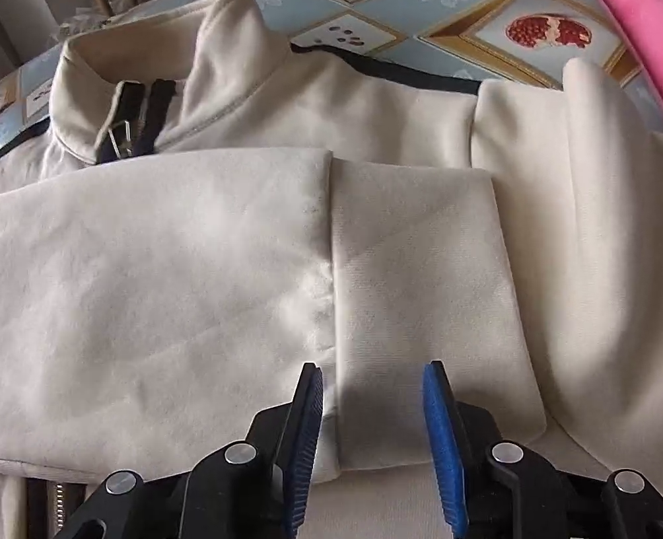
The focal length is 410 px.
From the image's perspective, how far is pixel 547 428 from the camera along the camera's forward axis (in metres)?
0.108

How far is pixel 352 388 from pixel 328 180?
74 millimetres

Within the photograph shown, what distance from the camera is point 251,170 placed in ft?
0.509

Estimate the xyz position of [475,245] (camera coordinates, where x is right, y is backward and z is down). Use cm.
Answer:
(4.9, -13.2, -0.8)

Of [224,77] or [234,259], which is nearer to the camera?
[234,259]

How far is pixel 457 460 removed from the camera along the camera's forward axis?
74 millimetres

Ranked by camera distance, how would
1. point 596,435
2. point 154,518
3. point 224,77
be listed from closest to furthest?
point 154,518
point 596,435
point 224,77

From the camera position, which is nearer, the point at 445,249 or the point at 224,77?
the point at 445,249

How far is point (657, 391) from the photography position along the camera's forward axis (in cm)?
9.7

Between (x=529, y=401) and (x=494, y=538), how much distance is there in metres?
0.057

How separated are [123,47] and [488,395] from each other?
0.970 feet

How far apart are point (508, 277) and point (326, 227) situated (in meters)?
0.066

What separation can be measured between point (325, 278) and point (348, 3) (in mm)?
245

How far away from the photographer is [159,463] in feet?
0.380

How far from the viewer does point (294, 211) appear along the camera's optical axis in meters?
0.147

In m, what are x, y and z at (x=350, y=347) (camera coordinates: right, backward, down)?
(0.006, -0.129, 0.025)

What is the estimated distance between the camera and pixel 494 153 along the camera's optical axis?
6.29 inches

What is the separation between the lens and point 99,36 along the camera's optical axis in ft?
0.707

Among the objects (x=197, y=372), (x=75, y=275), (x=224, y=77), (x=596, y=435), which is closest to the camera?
(x=596, y=435)

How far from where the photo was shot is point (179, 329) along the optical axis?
0.137m

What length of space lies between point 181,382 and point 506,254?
0.120 metres

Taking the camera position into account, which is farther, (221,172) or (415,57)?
(415,57)

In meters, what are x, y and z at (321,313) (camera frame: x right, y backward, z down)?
(-0.003, -0.136, 0.015)
